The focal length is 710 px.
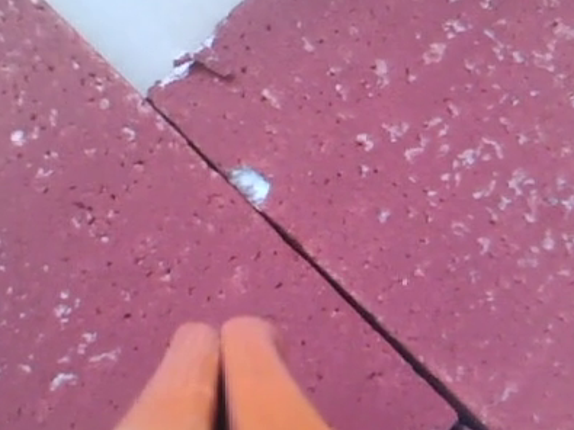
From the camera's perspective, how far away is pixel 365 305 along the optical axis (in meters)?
0.199

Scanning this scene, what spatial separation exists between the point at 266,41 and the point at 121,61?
67 mm

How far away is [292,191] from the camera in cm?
20.0

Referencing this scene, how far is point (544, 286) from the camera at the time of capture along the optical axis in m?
0.206

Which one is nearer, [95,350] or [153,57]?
[95,350]

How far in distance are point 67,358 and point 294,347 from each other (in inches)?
2.38

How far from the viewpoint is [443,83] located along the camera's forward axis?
209mm

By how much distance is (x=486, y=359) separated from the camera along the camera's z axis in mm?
201

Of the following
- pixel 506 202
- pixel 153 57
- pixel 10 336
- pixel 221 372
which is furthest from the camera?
pixel 153 57

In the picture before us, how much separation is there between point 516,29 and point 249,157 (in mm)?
86

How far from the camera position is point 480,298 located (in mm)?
203

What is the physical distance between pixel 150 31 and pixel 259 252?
0.328ft

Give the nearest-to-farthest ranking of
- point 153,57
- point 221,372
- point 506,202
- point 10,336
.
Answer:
point 221,372 < point 10,336 < point 506,202 < point 153,57

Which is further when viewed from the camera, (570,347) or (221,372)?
(570,347)

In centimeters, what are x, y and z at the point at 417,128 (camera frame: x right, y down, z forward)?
(3.7, -2.5, 20.6)

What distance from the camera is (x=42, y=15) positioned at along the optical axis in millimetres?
196

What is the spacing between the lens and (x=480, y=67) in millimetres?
210

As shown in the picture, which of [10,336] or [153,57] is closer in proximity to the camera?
[10,336]

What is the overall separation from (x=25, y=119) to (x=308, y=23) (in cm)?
8.5

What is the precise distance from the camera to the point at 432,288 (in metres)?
0.202

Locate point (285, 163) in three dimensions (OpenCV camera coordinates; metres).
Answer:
(0.000, -0.015, 0.201)

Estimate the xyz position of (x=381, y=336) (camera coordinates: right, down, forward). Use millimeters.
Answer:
(25, 33, 200)

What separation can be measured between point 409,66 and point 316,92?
1.10 inches
